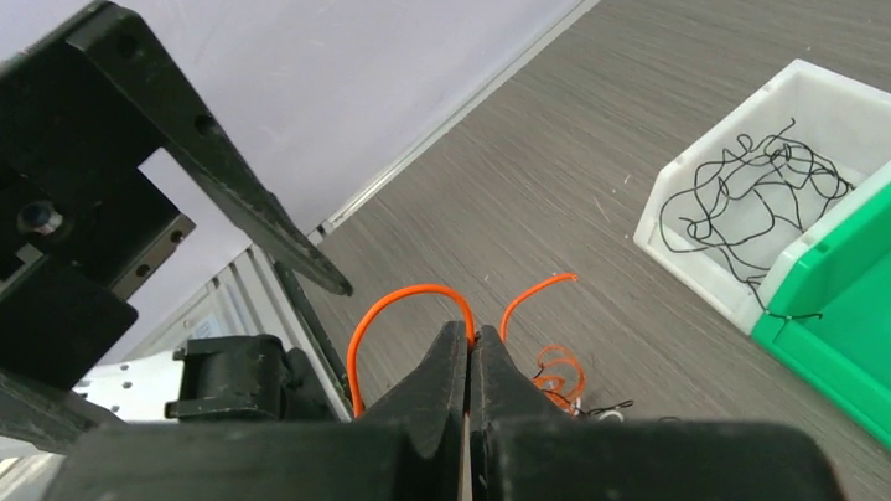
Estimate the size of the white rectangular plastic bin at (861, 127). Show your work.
Physical size ~ 18.5 cm
Edges: (679, 277), (869, 87)
Size in the image = sqrt((869 - 679)**2 + (277 - 87)**2) = 269 px
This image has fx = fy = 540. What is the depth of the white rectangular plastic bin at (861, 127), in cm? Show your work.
Distance from the camera = focal length * physical size / size in the image = 540 * 18.5 / 269 = 37.1 cm
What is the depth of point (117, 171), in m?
0.19
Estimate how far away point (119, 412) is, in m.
0.38
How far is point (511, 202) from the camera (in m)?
0.57
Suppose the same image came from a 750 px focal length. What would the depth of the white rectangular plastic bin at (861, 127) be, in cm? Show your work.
Distance from the camera = focal length * physical size / size in the image = 750 * 18.5 / 269 = 51.6 cm
